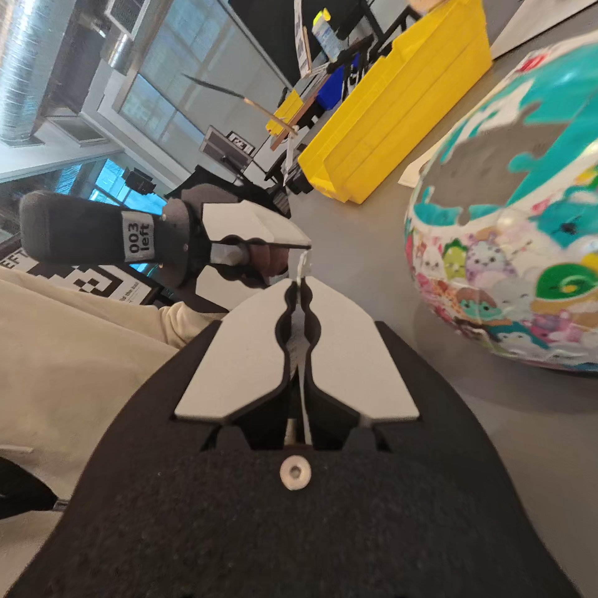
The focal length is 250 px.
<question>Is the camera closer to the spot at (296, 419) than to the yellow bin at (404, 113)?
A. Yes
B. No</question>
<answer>A. Yes</answer>
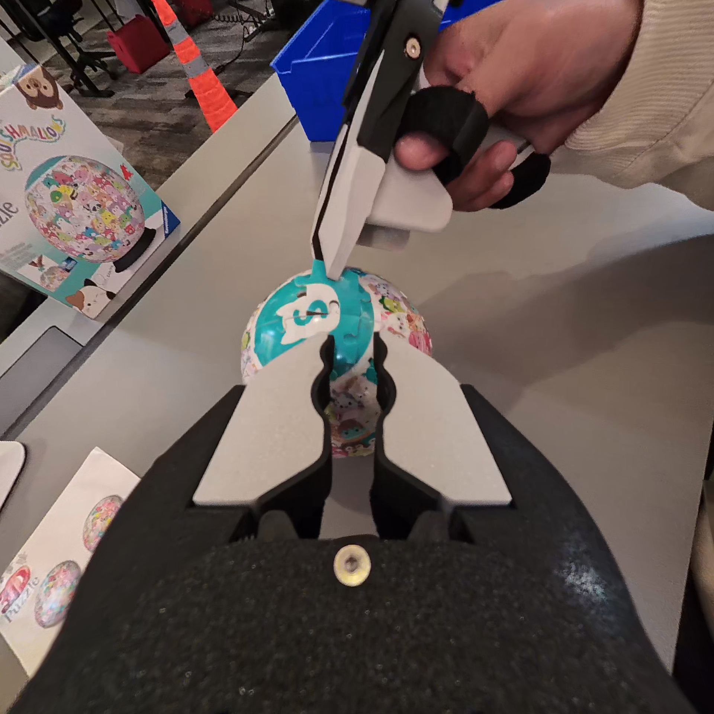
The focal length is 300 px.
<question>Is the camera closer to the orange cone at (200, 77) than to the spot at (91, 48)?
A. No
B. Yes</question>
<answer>B. Yes</answer>
